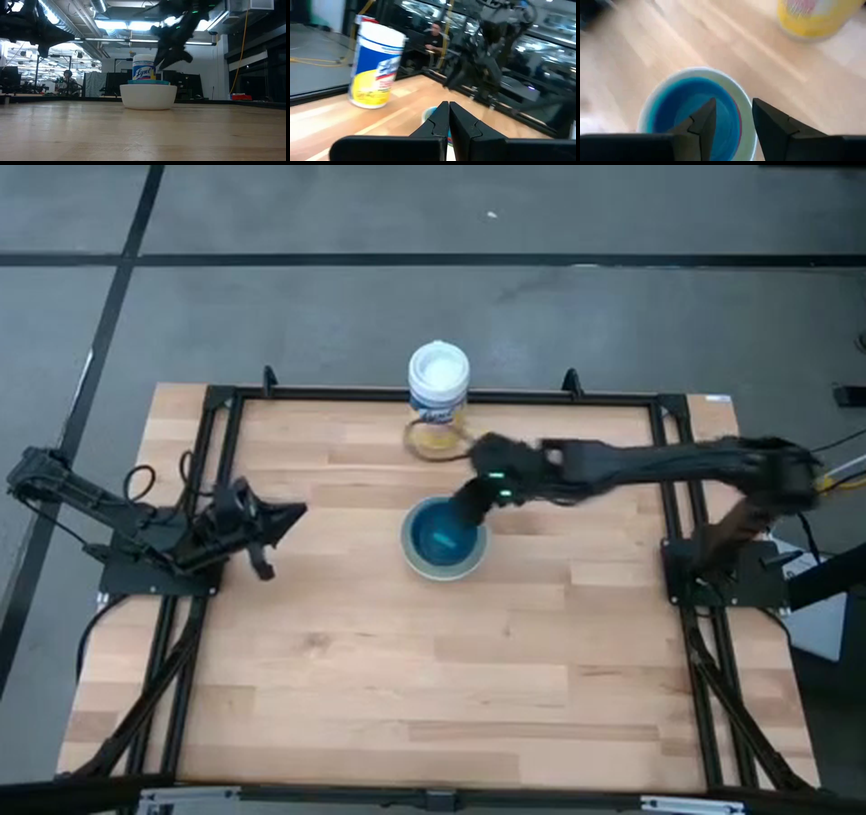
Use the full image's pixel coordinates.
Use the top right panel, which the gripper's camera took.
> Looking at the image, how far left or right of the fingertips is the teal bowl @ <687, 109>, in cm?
Left: 5.9 cm.
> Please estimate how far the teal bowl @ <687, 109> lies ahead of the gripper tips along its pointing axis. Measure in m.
0.077 m.
